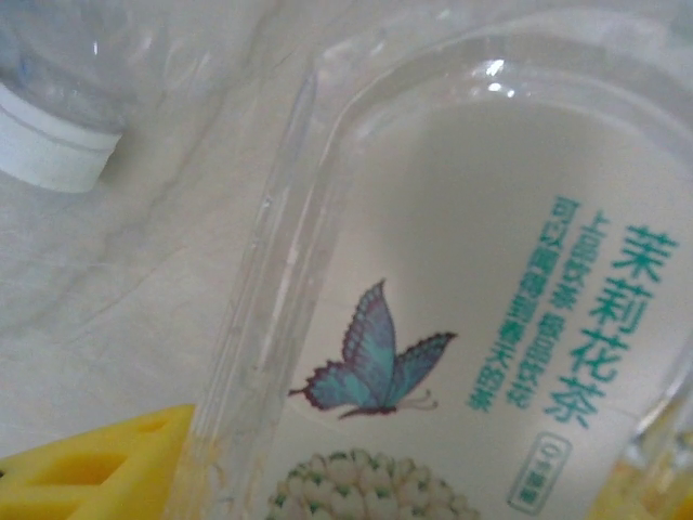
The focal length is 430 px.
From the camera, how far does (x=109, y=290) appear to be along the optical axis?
140 millimetres

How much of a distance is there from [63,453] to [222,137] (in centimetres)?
9.9

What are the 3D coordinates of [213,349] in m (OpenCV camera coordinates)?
(-0.041, 0.029, 0.138)

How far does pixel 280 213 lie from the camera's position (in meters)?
0.136

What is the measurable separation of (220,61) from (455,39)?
7.6 centimetres

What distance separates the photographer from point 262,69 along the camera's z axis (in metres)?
0.135

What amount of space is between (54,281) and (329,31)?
0.399ft

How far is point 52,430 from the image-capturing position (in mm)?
142

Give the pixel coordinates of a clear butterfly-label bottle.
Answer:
(487, 326)

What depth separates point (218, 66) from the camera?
136 mm

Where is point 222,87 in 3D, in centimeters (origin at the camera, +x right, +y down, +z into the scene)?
(-3.8, -5.6, 13.6)

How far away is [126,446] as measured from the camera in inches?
2.70

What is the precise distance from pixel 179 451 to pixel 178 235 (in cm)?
8.5

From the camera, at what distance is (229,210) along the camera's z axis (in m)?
0.137

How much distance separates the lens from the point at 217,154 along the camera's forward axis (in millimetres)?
137
